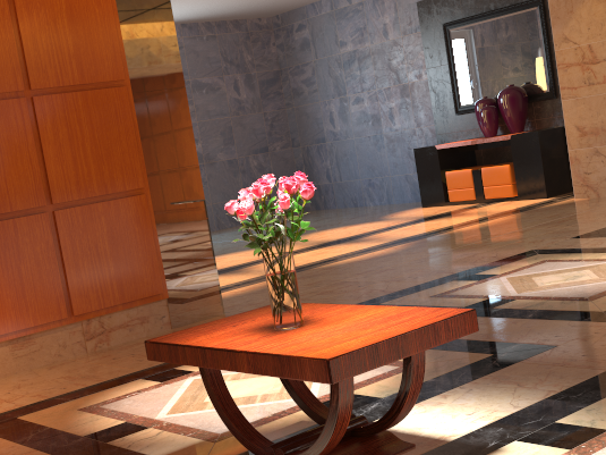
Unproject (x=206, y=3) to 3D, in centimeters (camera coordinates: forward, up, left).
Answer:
(1497, 331, 143)

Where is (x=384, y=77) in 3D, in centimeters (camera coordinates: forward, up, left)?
(1592, 235, -128)

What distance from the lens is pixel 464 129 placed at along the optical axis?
1482 centimetres

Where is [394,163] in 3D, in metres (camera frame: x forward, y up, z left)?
(16.08, 1.00, -1.45)

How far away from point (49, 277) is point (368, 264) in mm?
3449

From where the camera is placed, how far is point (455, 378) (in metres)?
4.82

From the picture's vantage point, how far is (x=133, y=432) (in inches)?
187

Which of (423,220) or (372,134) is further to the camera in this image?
(372,134)

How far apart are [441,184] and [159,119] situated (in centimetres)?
739

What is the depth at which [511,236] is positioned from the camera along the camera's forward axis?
32.1 feet

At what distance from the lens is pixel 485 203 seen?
13.7 metres

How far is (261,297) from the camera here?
27.7 ft

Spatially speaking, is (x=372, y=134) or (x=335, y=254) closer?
(x=335, y=254)

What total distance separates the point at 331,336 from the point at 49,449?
1831 millimetres

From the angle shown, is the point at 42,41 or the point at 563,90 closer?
the point at 42,41

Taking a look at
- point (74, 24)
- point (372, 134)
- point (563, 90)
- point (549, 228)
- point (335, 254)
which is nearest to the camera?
point (74, 24)

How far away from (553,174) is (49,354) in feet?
26.4

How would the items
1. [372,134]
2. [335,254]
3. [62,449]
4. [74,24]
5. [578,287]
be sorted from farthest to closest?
[372,134]
[335,254]
[74,24]
[578,287]
[62,449]

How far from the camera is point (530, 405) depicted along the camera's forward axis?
4199 millimetres

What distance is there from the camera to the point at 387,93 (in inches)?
627

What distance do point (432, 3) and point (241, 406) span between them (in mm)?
11001

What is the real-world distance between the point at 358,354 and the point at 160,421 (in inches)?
74.6

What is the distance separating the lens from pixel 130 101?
7393mm
